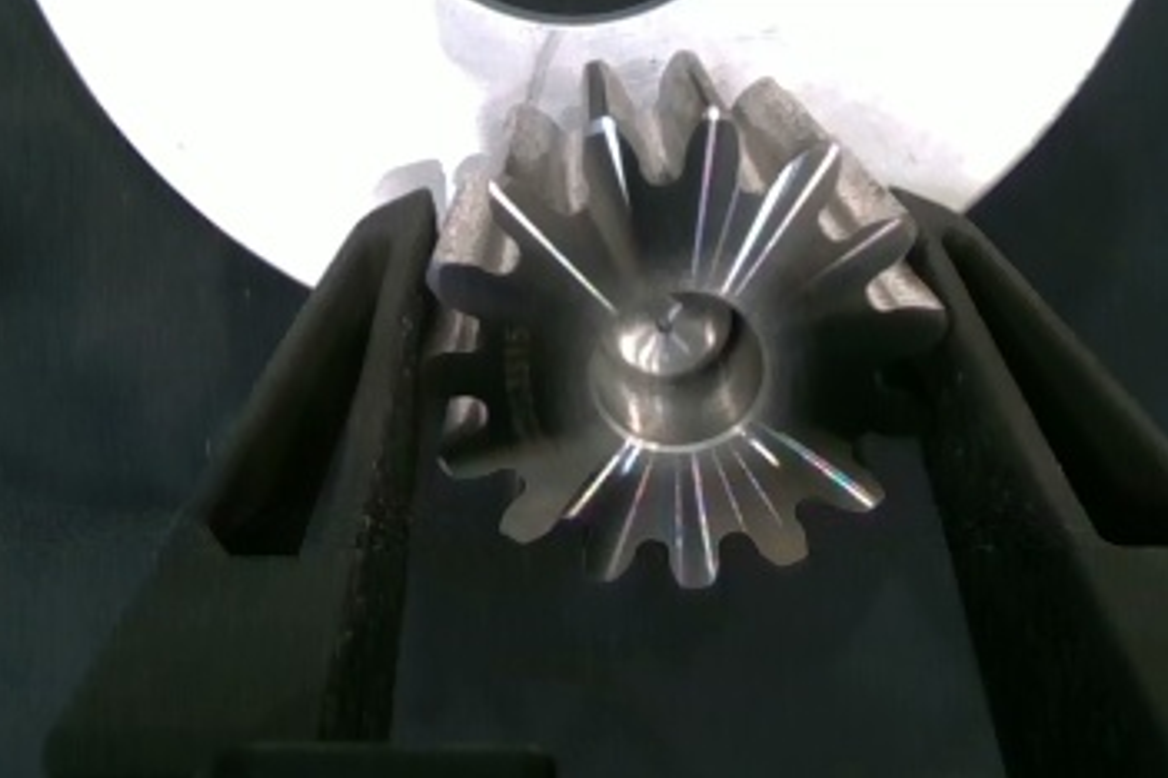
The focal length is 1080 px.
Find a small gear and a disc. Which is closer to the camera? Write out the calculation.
Small gear: pixel (687, 300), depth ~ 10.4 cm
Disc: pixel (301, 71), depth ~ 13.2 cm
Compare the depths: 10.4 < 13.2
Closer to the camera: small gear
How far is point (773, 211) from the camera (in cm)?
10.0
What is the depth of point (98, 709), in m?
0.067
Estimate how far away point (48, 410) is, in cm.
16.1
